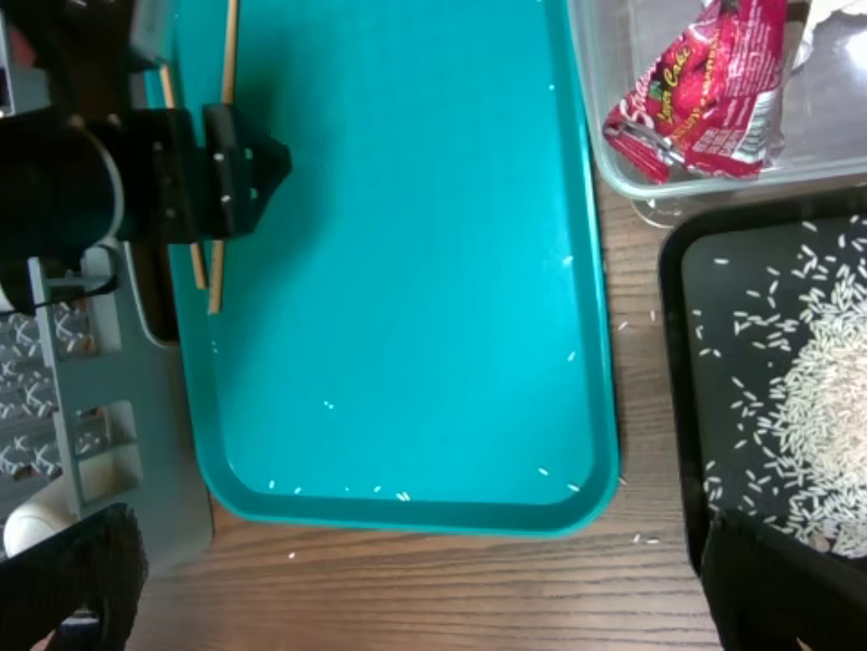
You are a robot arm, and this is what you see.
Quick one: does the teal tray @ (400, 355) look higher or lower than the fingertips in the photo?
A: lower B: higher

B

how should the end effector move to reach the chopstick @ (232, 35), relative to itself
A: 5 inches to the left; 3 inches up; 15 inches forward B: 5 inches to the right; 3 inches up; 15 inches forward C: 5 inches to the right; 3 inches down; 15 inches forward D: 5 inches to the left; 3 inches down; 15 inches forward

A

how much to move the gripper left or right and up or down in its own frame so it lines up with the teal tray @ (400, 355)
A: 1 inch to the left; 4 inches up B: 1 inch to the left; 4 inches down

B

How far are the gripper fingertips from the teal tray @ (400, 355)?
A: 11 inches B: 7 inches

A

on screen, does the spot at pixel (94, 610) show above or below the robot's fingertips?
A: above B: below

B

